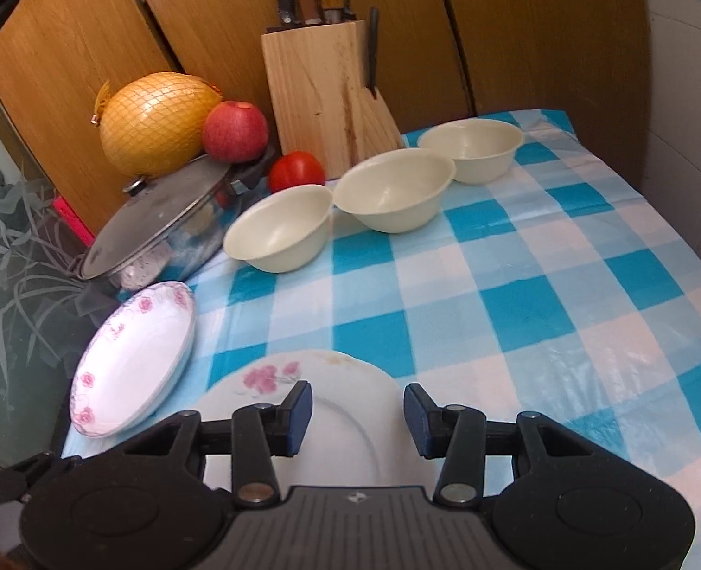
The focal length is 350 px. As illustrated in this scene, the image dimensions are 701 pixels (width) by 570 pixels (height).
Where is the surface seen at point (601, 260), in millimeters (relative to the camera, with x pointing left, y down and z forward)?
(-196, -23, 220)

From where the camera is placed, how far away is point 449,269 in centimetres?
26.4

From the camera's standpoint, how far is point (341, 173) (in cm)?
43.3

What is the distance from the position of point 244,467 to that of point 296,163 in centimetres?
37.0

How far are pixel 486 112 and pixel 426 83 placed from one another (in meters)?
0.10

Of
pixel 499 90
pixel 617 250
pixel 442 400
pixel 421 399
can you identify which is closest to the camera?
pixel 421 399

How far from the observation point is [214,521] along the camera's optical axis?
0.142 ft

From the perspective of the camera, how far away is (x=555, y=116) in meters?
0.42

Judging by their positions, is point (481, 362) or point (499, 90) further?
point (499, 90)

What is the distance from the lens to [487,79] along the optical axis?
408mm

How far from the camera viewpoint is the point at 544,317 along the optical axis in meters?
0.20

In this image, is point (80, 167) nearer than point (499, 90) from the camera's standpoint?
No

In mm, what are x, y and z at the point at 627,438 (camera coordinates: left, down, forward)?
(-152, 81, 130)

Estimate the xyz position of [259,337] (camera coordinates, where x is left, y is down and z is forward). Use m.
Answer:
(0.075, 0.043, 0.277)

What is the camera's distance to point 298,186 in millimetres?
386

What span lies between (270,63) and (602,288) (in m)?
0.40

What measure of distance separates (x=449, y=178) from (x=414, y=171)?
0.230 feet

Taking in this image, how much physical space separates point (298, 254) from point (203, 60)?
0.34 metres

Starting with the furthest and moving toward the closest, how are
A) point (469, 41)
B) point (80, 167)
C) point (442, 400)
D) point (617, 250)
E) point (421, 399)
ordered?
1. point (80, 167)
2. point (469, 41)
3. point (617, 250)
4. point (442, 400)
5. point (421, 399)

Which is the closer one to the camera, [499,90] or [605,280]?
[605,280]

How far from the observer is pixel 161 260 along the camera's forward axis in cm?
33.0

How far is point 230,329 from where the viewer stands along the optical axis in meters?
0.30

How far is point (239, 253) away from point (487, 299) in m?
0.22
